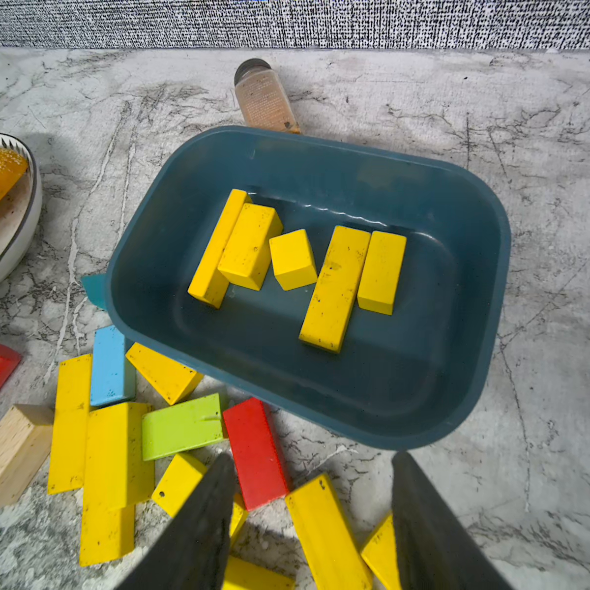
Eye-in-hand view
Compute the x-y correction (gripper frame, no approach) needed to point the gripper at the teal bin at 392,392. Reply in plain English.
In the gripper frame, pointing the fingers straight at the teal bin at 392,392 calls for a shift of 5 cm to the right and 7 cm down.
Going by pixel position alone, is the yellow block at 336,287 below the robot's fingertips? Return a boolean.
False.
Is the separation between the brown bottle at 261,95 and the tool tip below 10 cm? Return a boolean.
False
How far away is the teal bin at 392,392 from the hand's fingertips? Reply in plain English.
The teal bin at 392,392 is located 14 cm from the end effector's fingertips.
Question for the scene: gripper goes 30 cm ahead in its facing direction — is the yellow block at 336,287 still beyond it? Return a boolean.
False
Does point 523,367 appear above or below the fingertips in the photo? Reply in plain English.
Point 523,367 appears above the fingertips in the photo.
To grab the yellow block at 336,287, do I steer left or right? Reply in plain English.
Measured against the claw, the yellow block at 336,287 lies right.
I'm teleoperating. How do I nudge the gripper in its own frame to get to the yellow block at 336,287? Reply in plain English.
In the end effector's own frame, reaching the yellow block at 336,287 takes a move of 2 cm to the right, 2 cm down and 16 cm forward.
